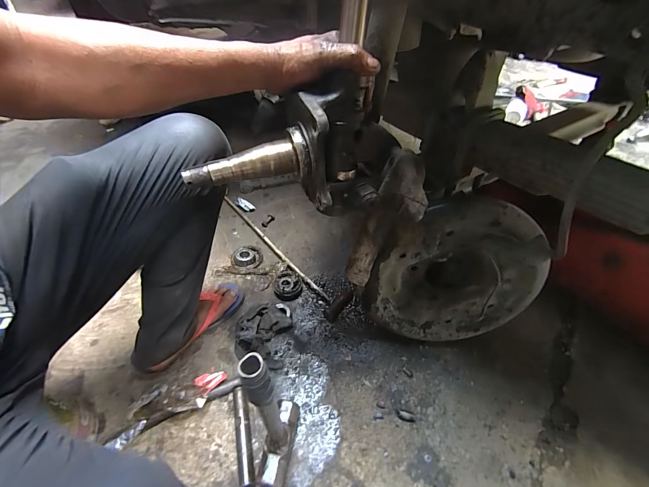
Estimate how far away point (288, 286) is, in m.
0.77
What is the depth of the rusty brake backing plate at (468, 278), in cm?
58.3
